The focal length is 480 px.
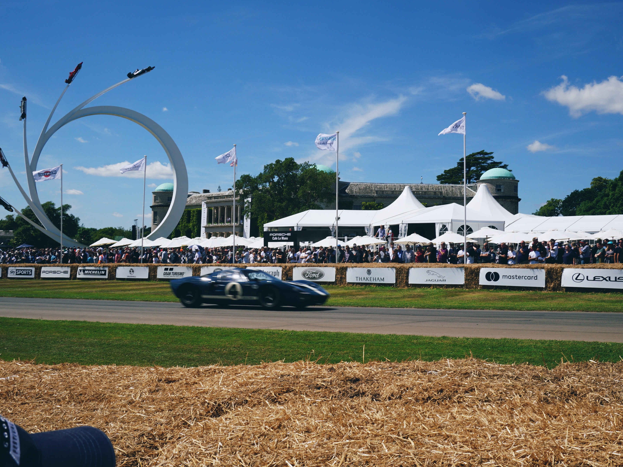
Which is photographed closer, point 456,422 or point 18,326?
point 456,422

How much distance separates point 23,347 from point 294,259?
2587cm

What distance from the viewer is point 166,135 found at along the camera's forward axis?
44988 mm

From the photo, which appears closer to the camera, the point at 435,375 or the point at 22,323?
the point at 435,375

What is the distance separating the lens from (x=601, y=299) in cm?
1804

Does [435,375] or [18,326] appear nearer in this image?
[435,375]

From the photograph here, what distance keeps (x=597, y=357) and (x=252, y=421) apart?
6200 millimetres

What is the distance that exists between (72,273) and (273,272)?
18.8m

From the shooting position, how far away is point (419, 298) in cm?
2030

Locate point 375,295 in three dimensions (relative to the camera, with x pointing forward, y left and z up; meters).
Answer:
(21.95, -2.91, -2.83)

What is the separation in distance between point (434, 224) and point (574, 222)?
1224 cm

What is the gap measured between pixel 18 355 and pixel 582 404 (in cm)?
858

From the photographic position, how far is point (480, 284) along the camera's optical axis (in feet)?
75.3

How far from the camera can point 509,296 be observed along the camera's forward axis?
66.2ft

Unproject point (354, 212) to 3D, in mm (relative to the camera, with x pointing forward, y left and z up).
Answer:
(51252, -4601, 2209)

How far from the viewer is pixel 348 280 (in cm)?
2660

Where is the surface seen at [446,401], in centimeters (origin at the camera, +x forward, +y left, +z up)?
(398, -112, -140)

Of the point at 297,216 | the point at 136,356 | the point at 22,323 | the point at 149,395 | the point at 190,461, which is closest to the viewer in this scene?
the point at 190,461

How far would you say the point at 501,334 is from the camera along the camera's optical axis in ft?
34.1

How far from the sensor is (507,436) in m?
2.90

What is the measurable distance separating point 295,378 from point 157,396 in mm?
1262

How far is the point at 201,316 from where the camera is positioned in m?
14.9

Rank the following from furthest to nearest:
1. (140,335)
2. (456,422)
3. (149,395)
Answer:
(140,335), (149,395), (456,422)
